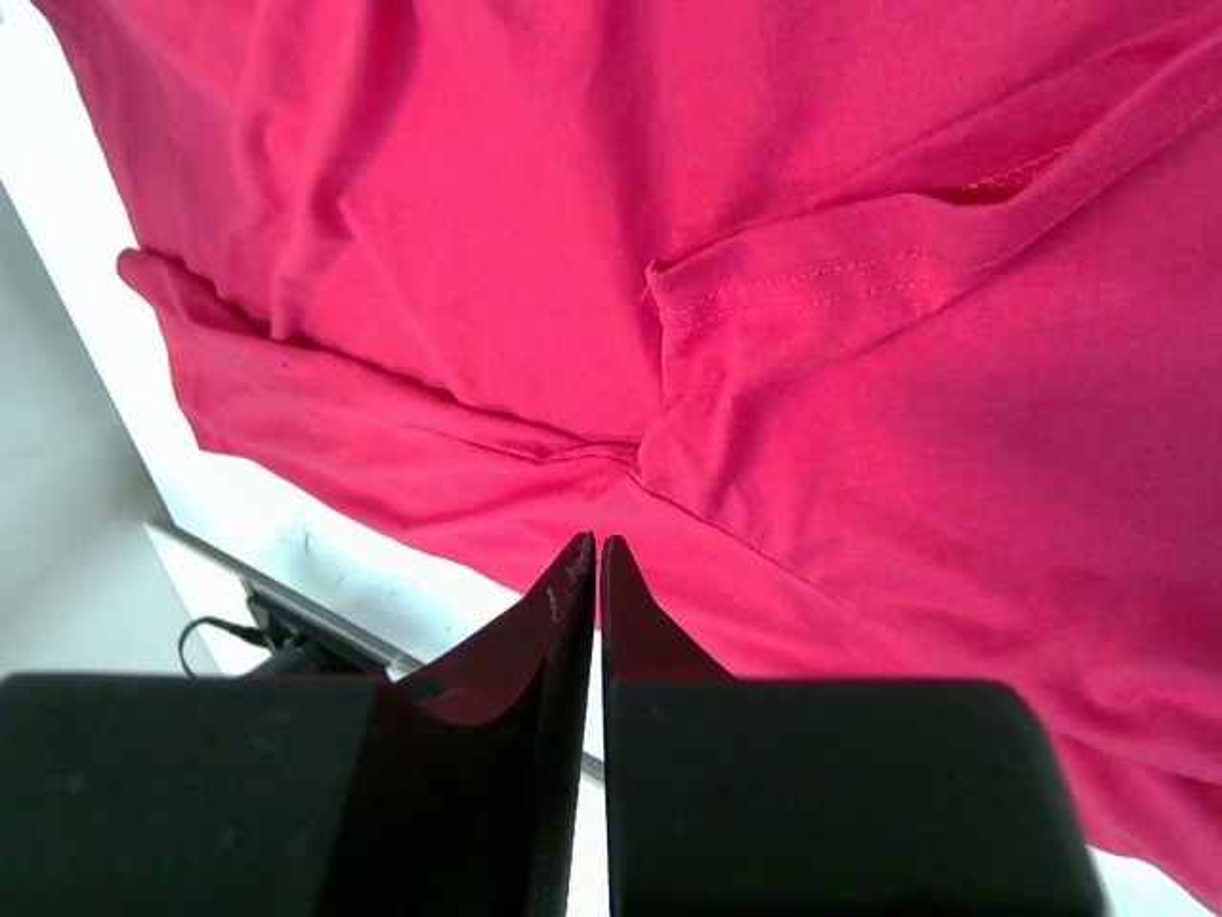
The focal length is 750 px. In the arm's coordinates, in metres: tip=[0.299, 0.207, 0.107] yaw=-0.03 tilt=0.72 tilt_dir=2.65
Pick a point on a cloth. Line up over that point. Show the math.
Cloth: at (825, 300)
Spot straight below the gripper: (798, 391)
Gap right in the picture ≈ 0.005 m
Gap up in the picture ≈ 0.028 m
Picture right, in the arm's axes = (cos(yaw), sin(yaw)) = (cos(-0.03), sin(-0.03)) = (1.000, -0.030)
Picture up, in the arm's axes = (-sin(yaw), cos(yaw)) = (0.030, 1.000)
Move = gap right · picture right + gap up · picture up = 0.005 · (1.000, -0.030) + 0.028 · (0.030, 1.000) = (0.006, 0.028) m
Target = tip + move = (0.299, 0.207) + (0.006, 0.028) = (0.305, 0.235) m
Length of the move = √(0.006² + 0.028²) = 0.029 m
Already lined up (within 0.02 m)? 0.029 ≥ 0.02, so no
